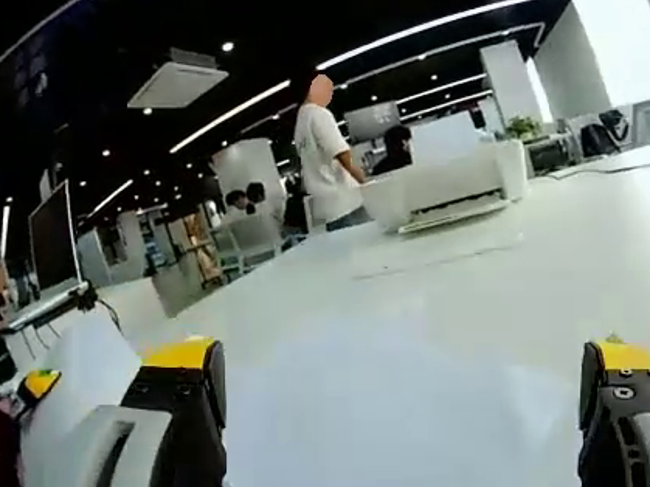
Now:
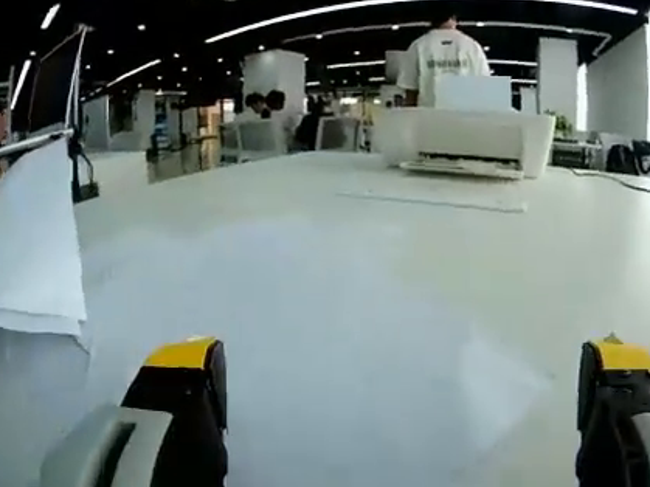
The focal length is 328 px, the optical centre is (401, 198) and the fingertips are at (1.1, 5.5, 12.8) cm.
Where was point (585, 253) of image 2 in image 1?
[586, 259]
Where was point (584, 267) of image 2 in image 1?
[587, 272]
